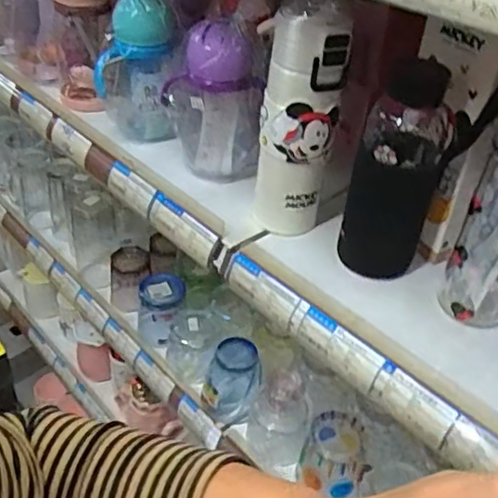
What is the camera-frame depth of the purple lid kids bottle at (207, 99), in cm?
63.7
